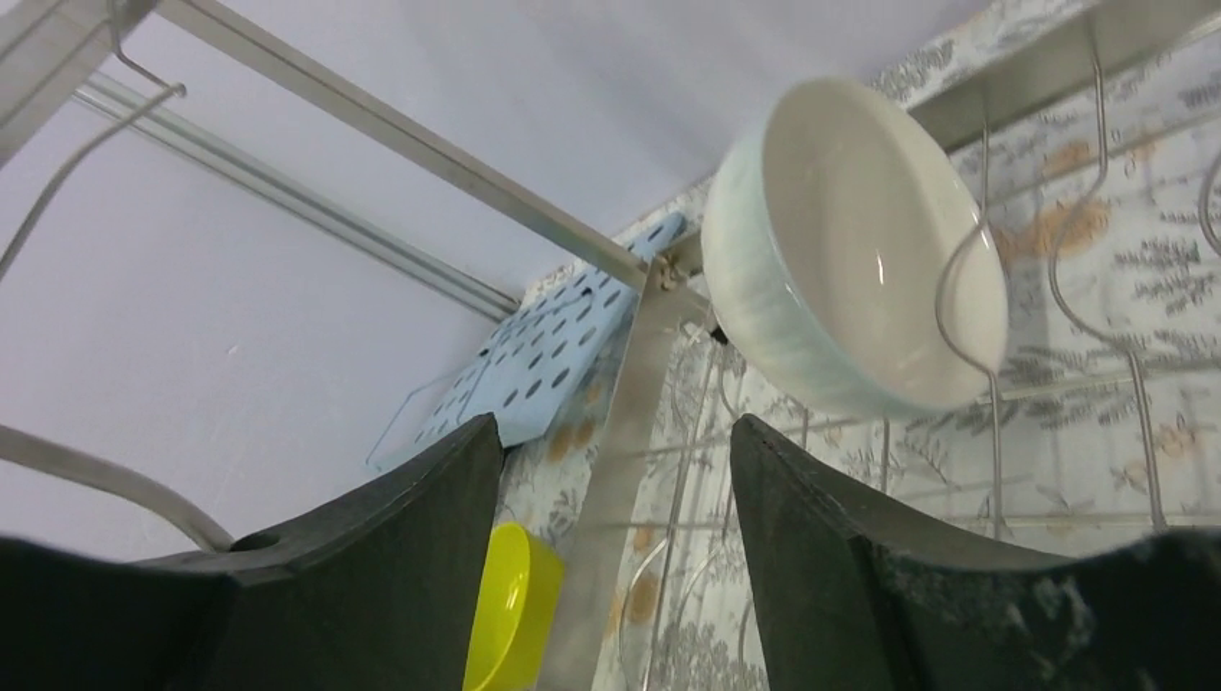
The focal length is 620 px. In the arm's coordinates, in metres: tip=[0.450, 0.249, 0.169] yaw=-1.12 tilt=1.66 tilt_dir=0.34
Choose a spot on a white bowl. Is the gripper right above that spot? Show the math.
White bowl: pixel (841, 215)
Where the gripper would land: (980, 618)
Error right in the picture ≈ 0.051 m (as if seen from straight overhead; perspective puts the point's pixel left of the landing spot)
Error up in the picture ≈ 0.101 m
Picture right, in the arm's axes = (cos(yaw), sin(yaw)) = (cos(-1.12), sin(-1.12)) = (0.436, -0.900)
Picture up, in the arm's axes = (-sin(yaw), cos(yaw)) = (0.900, 0.436)
Move = error right · picture right + error up · picture up = 0.051 · (0.436, -0.900) + 0.101 · (0.900, 0.436) = (0.113, -0.002) m
Goal = tip + move = (0.450, 0.249) + (0.113, -0.002) = (0.563, 0.247) m
Length of the move = √(0.113² + (-0.002)²) = 0.113 m
Lined up (within 0.02 m)? 0.113 ≥ 0.02, so no
